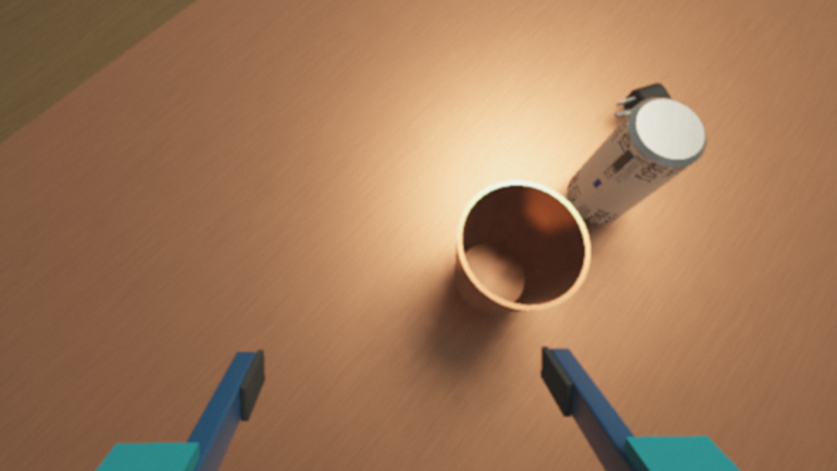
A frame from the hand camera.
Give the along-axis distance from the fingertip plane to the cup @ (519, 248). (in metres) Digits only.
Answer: 0.290
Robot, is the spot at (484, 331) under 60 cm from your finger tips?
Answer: Yes
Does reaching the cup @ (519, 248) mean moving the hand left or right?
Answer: right
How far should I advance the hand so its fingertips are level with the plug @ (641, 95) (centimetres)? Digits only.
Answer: 34.8
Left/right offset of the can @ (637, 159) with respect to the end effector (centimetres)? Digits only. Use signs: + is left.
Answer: -16.8
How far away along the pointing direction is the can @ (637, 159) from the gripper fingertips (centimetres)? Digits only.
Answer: 21.8
